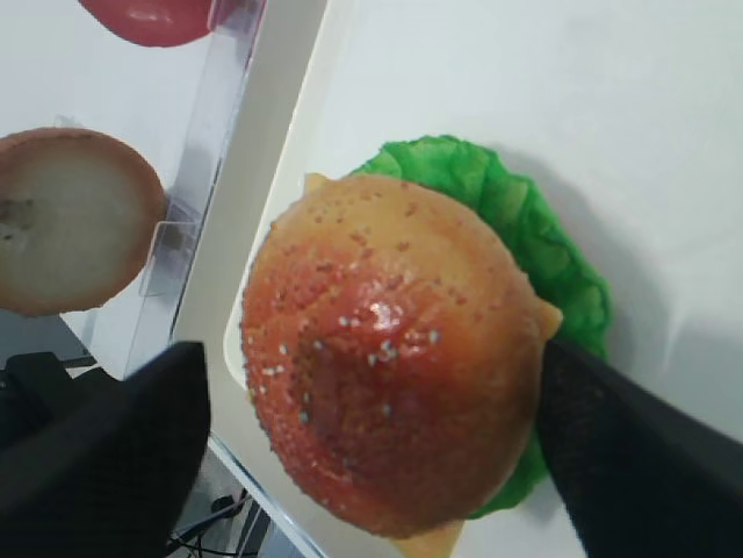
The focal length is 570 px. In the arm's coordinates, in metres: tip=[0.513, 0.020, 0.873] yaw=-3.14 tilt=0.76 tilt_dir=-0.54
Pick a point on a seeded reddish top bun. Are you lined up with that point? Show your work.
Seeded reddish top bun: at (396, 326)
Where the gripper would land if lowered straight down: (379, 375)
Gap right in the image ~ 0.003 m
Gap up in the image ~ 0.011 m
Image right, in the arm's axes = (cos(yaw), sin(yaw)) = (cos(-3.14), sin(-3.14)) = (-1.000, -0.002)
Image up, in the arm's axes = (-sin(yaw), cos(yaw)) = (0.002, -1.000)
Move = gap right * image right + gap up * image up = 0.003 * (-1.000, -0.002) + 0.011 * (0.002, -1.000) = (-0.003, -0.011) m
Goal = tip + move = (0.513, 0.020) + (-0.003, -0.011) = (0.510, 0.009) m
Distance to move = sqrt((-0.003)**2 + (-0.011)**2) = 0.011 m
Lined up (within 0.02 m)? 0.011 < 0.02, so yes
